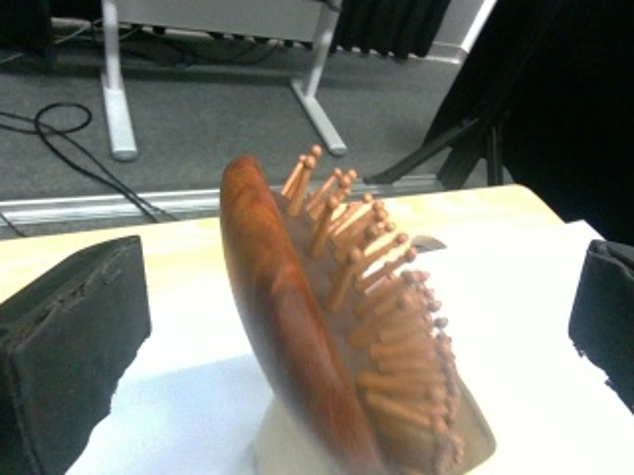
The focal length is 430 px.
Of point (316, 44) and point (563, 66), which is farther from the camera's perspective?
point (316, 44)

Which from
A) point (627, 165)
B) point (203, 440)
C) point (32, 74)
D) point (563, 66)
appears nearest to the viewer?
point (203, 440)

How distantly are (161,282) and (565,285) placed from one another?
0.41m

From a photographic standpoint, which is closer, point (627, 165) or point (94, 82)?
point (627, 165)

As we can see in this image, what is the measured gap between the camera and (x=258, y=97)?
170.7 cm

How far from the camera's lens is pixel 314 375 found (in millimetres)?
74

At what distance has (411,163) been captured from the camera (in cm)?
151.8

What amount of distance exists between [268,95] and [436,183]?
2.479 ft

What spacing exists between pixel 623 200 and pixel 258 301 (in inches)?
51.34

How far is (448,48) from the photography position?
2.51 metres

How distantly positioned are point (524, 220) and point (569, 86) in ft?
2.93

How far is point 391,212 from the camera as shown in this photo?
1.604 ft

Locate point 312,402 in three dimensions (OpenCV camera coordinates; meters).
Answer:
(-0.001, 0.029, 0.075)

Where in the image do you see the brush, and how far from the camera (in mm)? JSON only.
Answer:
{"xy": [296, 327], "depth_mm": 75}

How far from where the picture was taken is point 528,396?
34.6 cm

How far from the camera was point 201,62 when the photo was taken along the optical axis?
176.8cm

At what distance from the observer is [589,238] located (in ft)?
1.75

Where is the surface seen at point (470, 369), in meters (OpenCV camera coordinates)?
(0.125, 0.107, 0.349)
